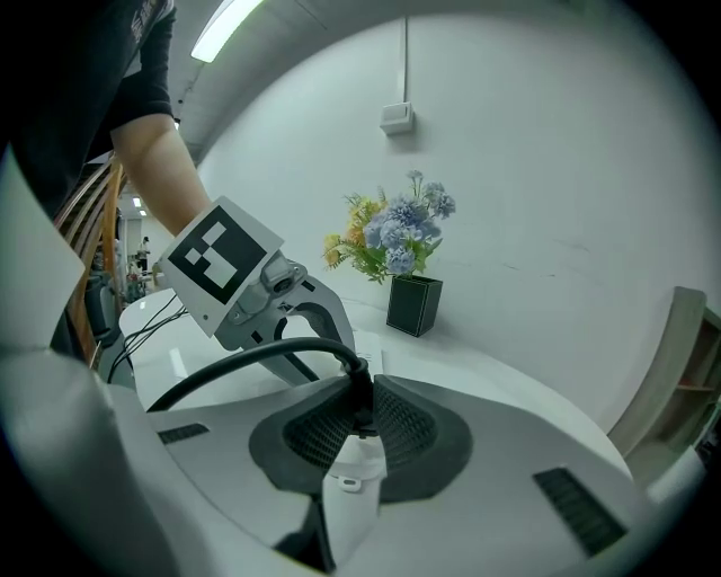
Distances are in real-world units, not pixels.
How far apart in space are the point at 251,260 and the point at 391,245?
182 mm

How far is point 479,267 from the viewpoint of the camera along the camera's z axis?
1.240 feet

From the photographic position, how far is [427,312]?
1.169 ft

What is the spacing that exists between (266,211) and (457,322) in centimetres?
94.3

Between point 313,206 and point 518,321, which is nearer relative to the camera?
point 518,321

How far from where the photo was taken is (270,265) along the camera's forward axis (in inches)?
5.01

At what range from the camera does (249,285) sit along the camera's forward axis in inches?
5.04

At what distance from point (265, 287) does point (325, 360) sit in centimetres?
16.2

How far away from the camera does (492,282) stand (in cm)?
36.6

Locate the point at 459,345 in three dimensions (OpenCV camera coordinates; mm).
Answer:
(210, 122, 334)

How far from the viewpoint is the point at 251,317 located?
0.13 metres

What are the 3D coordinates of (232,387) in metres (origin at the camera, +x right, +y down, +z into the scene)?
(-0.167, 0.125, 0.169)

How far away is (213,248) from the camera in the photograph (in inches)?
3.79

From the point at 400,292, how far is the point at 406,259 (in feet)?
0.47

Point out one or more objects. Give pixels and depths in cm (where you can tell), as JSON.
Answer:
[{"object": "flowers", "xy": [388, 237], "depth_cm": 23.9}, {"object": "wall", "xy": [540, 169]}]

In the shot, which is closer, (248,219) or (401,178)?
(248,219)

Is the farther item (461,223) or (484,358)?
(461,223)

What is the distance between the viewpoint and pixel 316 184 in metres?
0.58
